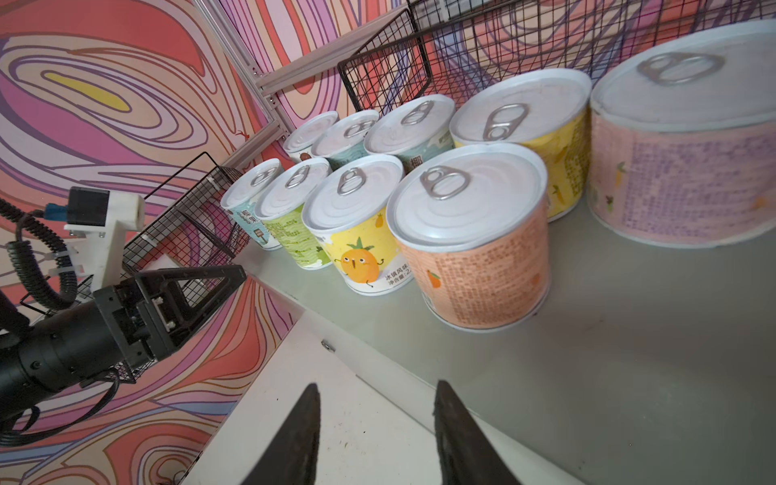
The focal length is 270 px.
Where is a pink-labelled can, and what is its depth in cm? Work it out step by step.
Location: (683, 177)
Edge pixels: (681, 38), (681, 247)
Size in pixels = 247 − 38 = 209 px
Actual size ≈ 9.5 cm
Distance from the camera = focal length × actual size / size in pixels = 270 × 9.5 / 209 = 12.3 cm
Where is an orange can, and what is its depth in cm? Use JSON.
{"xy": [467, 207], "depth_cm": 12.2}
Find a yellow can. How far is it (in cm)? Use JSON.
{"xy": [532, 110], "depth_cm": 15.5}
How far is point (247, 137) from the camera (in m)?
0.645
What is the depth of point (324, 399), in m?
0.551
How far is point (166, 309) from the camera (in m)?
0.224
